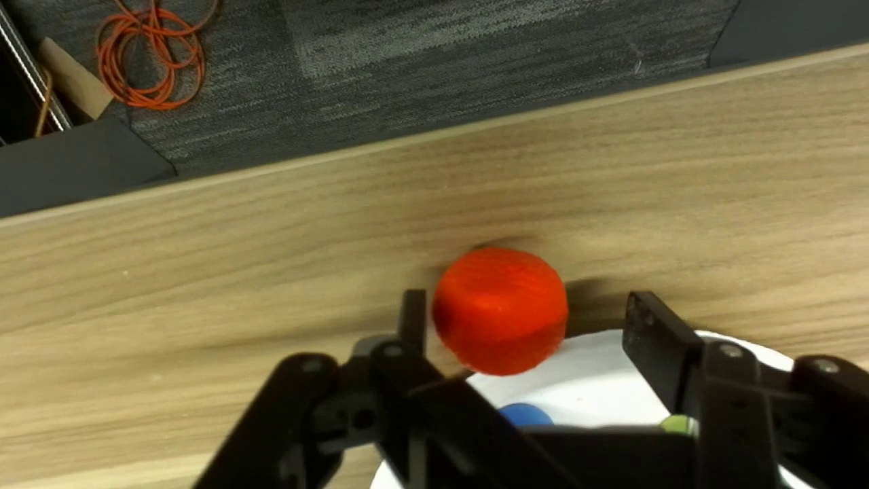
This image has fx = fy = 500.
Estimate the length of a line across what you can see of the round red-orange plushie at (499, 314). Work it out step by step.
Actual size ≈ 4.2 cm
Opposite edges: (496, 375), (504, 246)
Size in pixels = √((504 − 496)² + (375 − 246)²) = 129 px
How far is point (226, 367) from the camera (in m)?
0.206
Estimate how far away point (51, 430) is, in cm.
21.8
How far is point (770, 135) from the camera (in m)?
0.169
